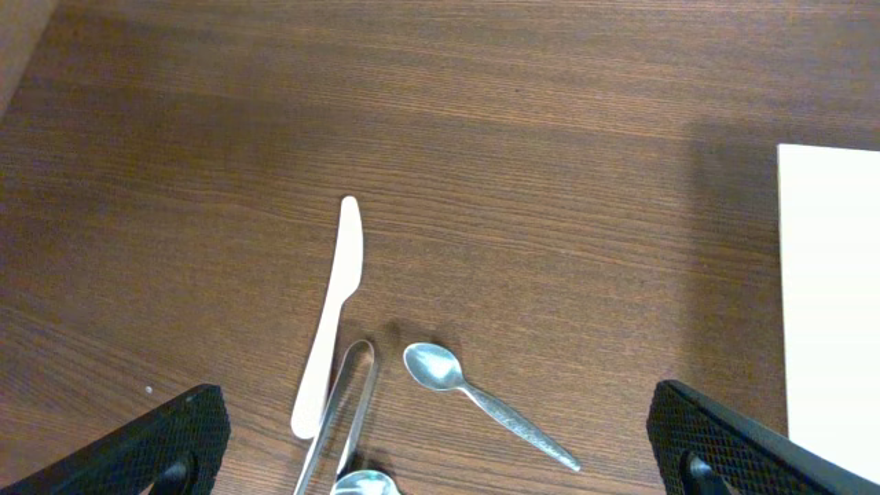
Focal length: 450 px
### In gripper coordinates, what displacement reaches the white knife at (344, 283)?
left: 0.073 m, then down: 0.099 m, then forward: 0.219 m

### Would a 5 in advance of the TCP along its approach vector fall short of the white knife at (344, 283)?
yep

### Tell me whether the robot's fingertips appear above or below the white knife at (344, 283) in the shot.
below

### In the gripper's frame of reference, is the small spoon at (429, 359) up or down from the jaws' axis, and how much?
down: 0.131 m

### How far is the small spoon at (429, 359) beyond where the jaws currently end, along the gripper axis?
0.171 m

